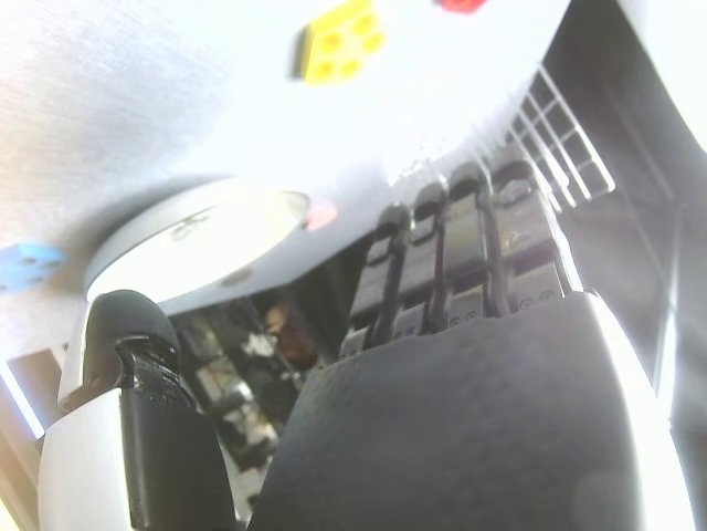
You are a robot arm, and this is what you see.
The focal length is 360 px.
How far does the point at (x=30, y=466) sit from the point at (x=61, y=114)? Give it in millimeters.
619 millimeters.
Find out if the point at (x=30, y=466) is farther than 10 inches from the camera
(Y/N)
Y.
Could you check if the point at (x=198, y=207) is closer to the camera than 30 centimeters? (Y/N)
Y.
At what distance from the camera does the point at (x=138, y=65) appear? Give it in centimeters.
12.7 centimeters.
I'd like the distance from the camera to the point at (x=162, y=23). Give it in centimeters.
11.8 centimeters.
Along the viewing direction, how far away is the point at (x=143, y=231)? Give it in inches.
7.8 inches.
